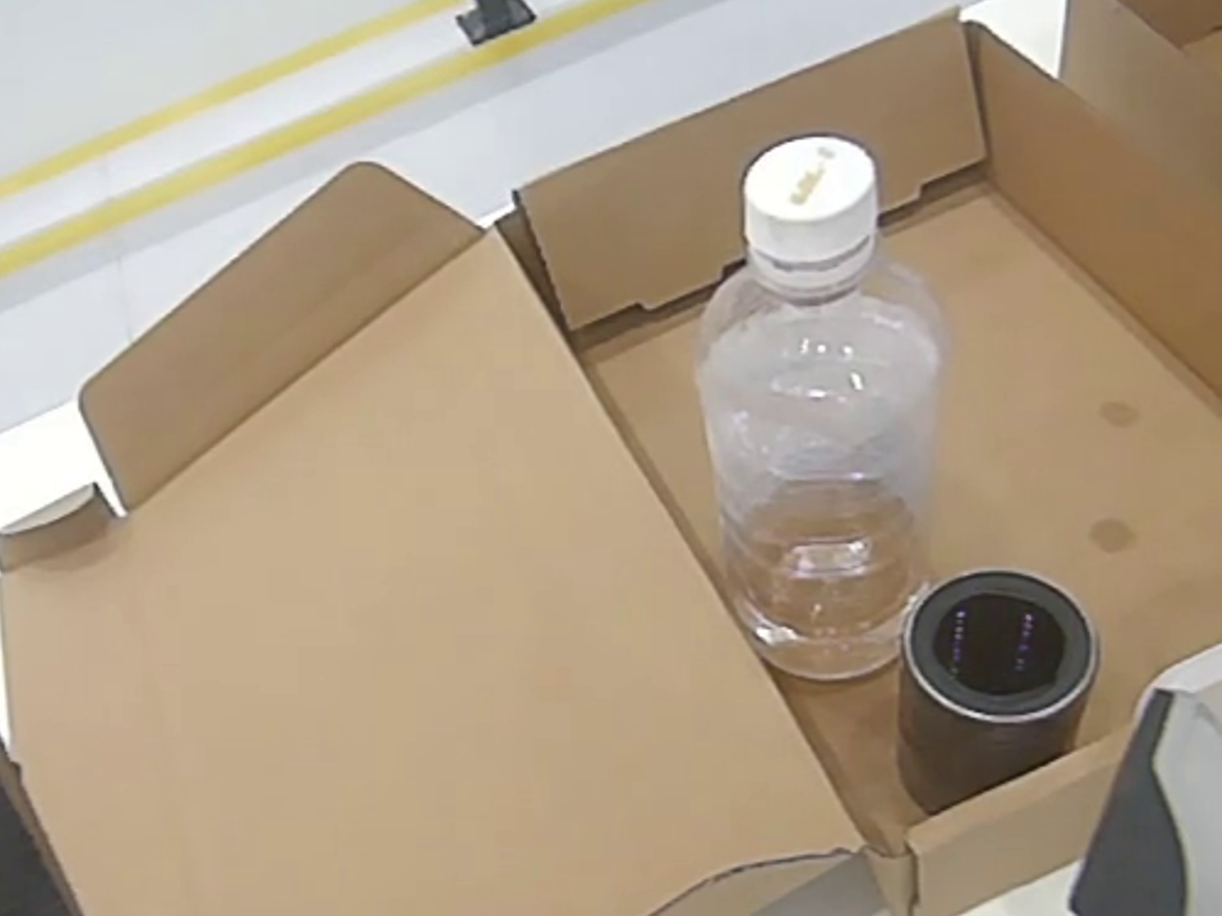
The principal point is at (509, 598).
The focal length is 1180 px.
<question>quick one: x, y, z of the black cylinder from the camera in meters? axes x right, y down, z forward.</question>
<answer>(0.128, 0.005, 0.338)</answer>
<question>What are the coordinates, in meters, of the bottle in a camera-centered frame with axes x right, y down, z forward?</question>
<answer>(0.067, -0.074, 0.292)</answer>
